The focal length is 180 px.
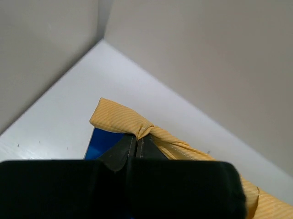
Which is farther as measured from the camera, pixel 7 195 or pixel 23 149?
pixel 23 149

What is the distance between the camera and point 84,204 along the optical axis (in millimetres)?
34

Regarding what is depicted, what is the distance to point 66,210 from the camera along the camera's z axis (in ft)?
0.096

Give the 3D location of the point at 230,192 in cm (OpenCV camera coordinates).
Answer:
(1.5, 1.4, 3.1)

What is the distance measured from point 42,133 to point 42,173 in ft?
1.630

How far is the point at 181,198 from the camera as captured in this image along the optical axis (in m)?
0.030

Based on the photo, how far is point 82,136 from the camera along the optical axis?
49.5 cm

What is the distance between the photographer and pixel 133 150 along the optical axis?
9.5 cm

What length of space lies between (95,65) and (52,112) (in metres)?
0.204

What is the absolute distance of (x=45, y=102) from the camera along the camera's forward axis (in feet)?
1.605

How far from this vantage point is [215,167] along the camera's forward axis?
0.111 ft

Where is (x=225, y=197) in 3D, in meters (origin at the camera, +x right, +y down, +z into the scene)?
(0.013, 0.015, 0.030)

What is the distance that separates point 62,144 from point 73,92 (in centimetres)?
15.4

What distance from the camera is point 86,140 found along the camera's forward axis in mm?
495

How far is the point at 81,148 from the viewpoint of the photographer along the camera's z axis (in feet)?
1.585

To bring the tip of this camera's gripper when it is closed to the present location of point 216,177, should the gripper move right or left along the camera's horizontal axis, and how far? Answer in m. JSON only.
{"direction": "right", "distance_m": 0.019}

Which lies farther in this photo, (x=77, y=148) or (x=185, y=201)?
(x=77, y=148)

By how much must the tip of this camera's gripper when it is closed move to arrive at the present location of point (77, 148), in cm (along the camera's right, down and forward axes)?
(-17.9, 8.2, 33.0)

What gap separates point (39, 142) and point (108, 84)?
254 mm

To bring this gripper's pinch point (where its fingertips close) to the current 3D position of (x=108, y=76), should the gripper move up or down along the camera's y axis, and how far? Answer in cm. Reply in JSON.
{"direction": "up", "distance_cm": 12.9}

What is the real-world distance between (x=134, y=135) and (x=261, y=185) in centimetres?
72.8

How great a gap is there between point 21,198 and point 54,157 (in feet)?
1.580

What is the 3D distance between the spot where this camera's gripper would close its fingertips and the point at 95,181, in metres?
0.110

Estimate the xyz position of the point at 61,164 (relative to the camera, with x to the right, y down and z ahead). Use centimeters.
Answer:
(-1.6, 1.0, 3.4)

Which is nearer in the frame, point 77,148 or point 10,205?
point 10,205
